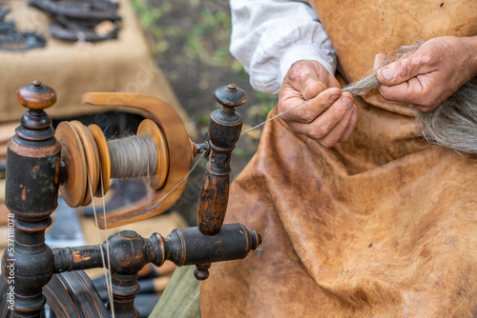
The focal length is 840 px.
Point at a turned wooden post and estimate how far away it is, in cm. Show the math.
Pixel: (220, 158)
Endpoints: (207, 234), (232, 84)
Size in pixels = √((232 - 207)² + (234 - 84)²) = 152 px
Actual size ≈ 21.0 cm
Distance = focal length × actual size / size in pixels = 840 × 21.0 / 152 = 116.1 cm
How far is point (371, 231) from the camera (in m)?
1.250
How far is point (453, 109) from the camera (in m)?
1.236
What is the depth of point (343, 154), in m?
1.337
